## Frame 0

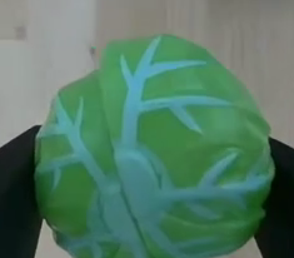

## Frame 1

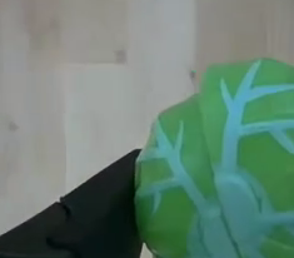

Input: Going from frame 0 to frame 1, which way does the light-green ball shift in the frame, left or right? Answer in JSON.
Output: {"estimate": "right"}
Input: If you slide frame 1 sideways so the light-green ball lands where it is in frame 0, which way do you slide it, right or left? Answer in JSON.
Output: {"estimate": "left"}
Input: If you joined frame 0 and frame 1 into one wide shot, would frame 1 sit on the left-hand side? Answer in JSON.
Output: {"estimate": "yes"}
